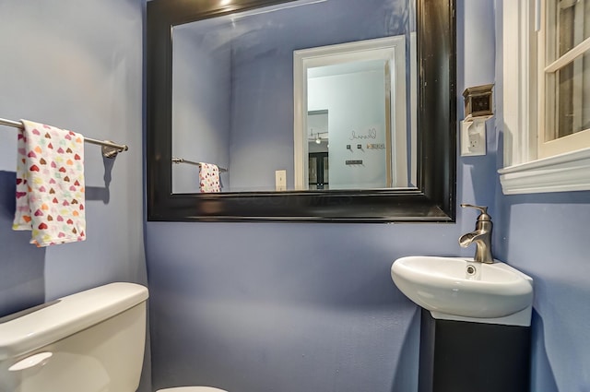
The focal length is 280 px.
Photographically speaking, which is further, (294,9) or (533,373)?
(294,9)

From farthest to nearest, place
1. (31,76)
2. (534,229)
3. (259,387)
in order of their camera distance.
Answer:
(259,387)
(31,76)
(534,229)

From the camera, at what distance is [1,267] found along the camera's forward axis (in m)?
0.79

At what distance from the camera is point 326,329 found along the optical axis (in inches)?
42.6

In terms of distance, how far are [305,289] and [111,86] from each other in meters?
1.13

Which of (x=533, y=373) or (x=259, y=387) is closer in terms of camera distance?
(x=533, y=373)

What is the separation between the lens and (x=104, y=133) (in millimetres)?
1105

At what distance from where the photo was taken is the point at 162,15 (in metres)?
1.28

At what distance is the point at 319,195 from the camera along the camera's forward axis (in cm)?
110

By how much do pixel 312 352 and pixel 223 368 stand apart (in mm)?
399

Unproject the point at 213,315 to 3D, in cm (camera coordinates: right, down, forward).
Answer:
(-35, 52, 121)

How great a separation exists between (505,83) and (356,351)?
40.5 inches

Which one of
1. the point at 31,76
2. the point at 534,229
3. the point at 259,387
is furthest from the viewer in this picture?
the point at 259,387

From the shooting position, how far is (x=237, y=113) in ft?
4.14

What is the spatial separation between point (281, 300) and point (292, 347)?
0.19 metres

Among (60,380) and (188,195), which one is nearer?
(60,380)

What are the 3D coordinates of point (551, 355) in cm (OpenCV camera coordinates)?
(57, 35, 62)

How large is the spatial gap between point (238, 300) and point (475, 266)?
2.90 feet

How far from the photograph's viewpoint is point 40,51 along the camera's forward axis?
89 centimetres

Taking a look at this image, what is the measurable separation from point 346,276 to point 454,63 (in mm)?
847

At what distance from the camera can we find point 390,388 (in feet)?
3.36

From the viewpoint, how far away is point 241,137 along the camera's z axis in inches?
49.5

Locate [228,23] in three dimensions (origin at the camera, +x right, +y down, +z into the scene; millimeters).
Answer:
(-298, -769, 1251)
